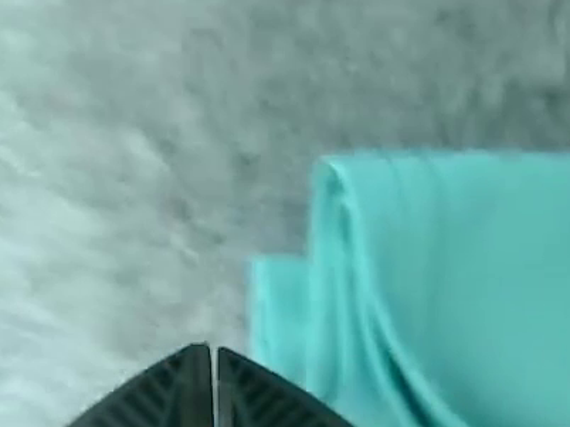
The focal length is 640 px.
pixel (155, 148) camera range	0.15 meters
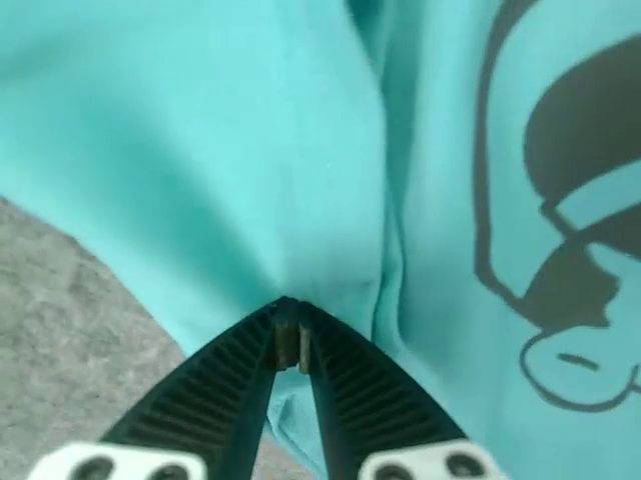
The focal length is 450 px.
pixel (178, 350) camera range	0.13 meters
